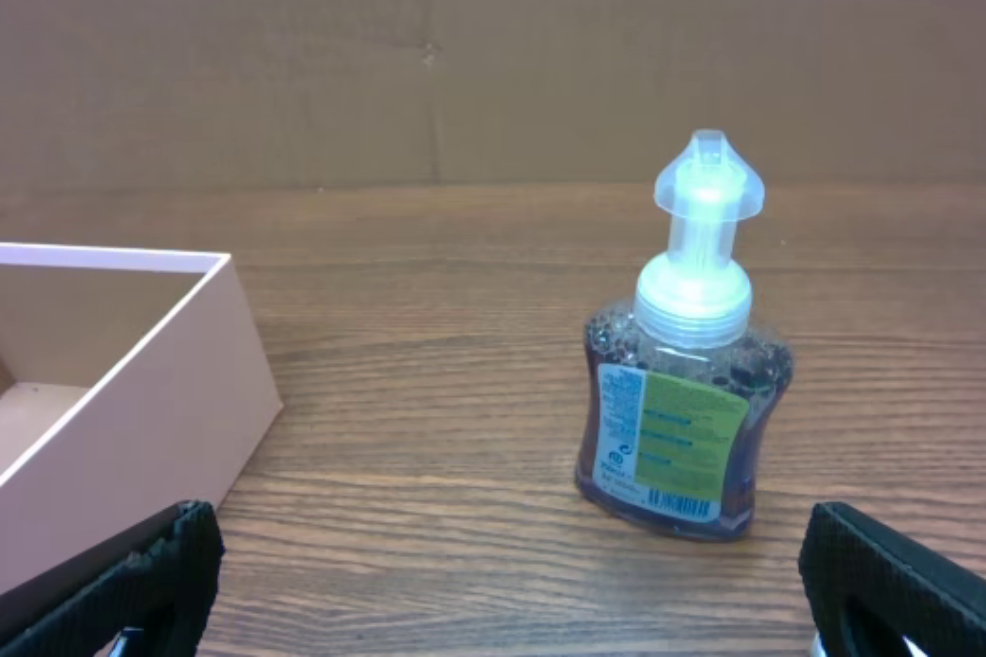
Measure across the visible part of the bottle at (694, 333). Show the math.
Actual size ≈ 7.5 cm
Opposite edges: (604, 308), (792, 361)
Size in the image = √((792 − 604)² + (361 − 308)²) = 195 px
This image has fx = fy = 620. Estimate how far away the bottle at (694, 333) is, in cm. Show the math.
Distance from the camera = focal length × actual size ÷ size in the image = 620 × 7.5 ÷ 195 = 23.8 cm
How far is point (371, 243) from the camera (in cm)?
52.6
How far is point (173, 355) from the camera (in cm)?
26.3
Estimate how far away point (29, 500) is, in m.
0.198
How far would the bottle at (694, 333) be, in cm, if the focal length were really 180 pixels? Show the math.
Distance from the camera = focal length × actual size ÷ size in the image = 180 × 7.5 ÷ 195 = 6.9 cm
